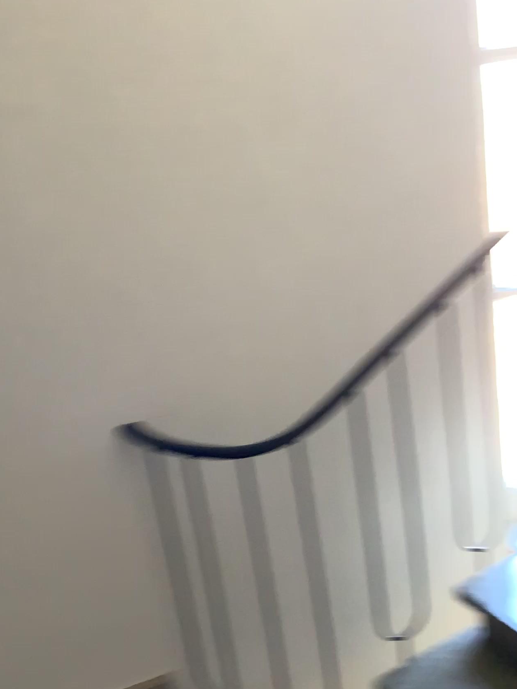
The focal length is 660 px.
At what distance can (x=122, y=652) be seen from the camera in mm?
2047

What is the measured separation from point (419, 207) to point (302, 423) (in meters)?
0.77

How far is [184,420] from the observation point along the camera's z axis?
1.96 metres

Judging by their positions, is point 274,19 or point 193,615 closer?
point 274,19

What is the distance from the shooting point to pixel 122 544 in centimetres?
197

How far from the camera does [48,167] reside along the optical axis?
1.68 m

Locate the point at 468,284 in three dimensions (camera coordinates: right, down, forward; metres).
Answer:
(0.70, -0.20, 2.22)

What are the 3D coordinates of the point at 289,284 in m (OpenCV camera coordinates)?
(0.09, -0.18, 1.98)

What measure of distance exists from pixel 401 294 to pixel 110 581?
4.15ft

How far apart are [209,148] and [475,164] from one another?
0.90 metres

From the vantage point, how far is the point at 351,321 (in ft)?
6.83

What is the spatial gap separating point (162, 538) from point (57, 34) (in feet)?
4.69

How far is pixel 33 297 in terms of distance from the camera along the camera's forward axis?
174cm

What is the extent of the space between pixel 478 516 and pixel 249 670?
3.21 feet

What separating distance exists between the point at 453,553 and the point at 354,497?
0.49 m

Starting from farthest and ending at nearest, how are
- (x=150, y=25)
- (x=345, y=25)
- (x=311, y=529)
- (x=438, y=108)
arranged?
(x=311, y=529), (x=438, y=108), (x=345, y=25), (x=150, y=25)

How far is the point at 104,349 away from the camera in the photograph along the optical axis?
1.83m

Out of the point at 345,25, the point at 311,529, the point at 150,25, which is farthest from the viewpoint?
the point at 311,529

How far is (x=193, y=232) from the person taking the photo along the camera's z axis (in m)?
1.85

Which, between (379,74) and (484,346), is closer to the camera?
(379,74)

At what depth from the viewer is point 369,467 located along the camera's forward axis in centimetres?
223

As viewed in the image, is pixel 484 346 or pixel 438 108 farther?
pixel 484 346

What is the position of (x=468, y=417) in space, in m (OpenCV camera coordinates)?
(0.74, 0.26, 2.34)
